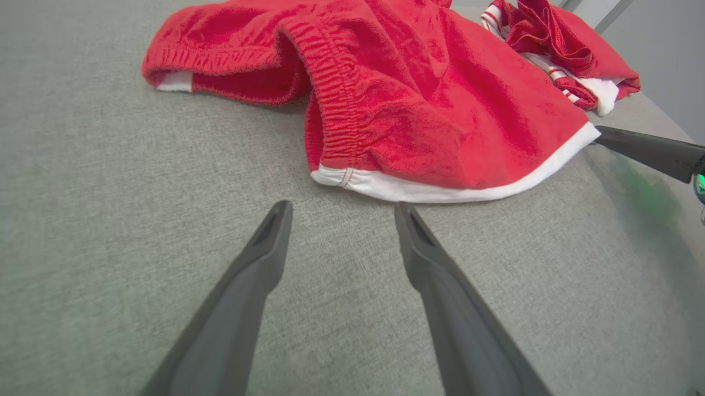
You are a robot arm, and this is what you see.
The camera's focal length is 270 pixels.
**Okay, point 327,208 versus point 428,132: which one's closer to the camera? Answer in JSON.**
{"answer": "point 428,132"}

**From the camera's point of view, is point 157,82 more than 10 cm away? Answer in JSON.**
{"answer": true}

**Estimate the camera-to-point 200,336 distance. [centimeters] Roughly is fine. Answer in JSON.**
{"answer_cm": 6}

